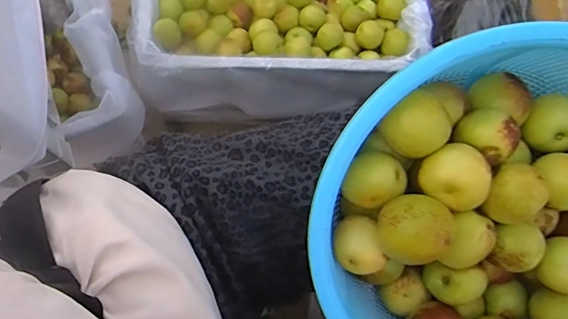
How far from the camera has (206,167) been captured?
0.40 metres

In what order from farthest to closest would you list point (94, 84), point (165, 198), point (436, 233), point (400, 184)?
point (94, 84) > point (165, 198) > point (400, 184) > point (436, 233)

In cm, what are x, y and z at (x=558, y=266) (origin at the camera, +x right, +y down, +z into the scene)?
(19.3, 7.7, 35.6)

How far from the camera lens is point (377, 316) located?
0.38 m

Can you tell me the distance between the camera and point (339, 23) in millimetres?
767

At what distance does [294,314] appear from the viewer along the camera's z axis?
26.16 inches

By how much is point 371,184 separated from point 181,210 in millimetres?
166

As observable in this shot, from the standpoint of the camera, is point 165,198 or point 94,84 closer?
point 165,198

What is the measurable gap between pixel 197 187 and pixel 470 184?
0.696ft

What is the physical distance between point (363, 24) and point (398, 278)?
19.30 inches

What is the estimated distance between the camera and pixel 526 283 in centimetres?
39.5

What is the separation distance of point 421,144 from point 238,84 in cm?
44.8

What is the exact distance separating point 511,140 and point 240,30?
20.45 inches

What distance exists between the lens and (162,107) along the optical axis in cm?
74.8

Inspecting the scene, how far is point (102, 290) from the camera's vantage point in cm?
31.7

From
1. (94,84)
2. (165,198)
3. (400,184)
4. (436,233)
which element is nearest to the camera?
(436,233)

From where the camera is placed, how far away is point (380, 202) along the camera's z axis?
0.33m

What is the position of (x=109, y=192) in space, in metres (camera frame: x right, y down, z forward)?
(-0.144, 0.027, 0.372)

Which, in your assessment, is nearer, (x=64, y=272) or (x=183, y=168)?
(x=64, y=272)

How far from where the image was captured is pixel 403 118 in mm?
320

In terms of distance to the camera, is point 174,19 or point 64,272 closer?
point 64,272

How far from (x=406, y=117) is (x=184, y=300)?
0.642 feet

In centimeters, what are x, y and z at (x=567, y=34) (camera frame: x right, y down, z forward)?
(16.6, -7.3, 30.3)
